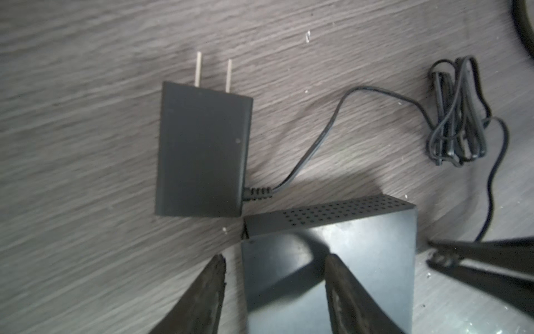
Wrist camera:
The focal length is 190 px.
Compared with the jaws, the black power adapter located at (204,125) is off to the left.
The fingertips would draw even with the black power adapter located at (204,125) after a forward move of 0.01 m.
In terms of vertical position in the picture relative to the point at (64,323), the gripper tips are further up.
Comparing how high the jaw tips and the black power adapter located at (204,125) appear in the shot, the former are lower.
